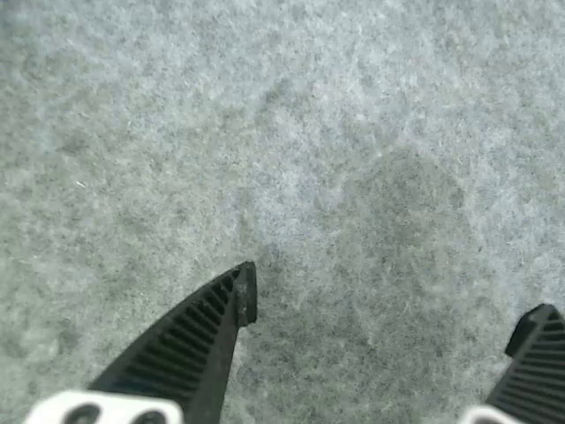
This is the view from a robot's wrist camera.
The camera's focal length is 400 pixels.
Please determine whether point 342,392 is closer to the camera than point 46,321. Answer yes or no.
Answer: No
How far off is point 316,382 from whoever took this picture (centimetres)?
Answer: 15.2 centimetres
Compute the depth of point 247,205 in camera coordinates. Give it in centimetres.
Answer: 15.1 centimetres
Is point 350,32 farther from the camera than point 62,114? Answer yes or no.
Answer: Yes
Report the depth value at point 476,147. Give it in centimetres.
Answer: 17.5 centimetres
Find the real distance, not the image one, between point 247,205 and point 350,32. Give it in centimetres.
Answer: 8.4 centimetres
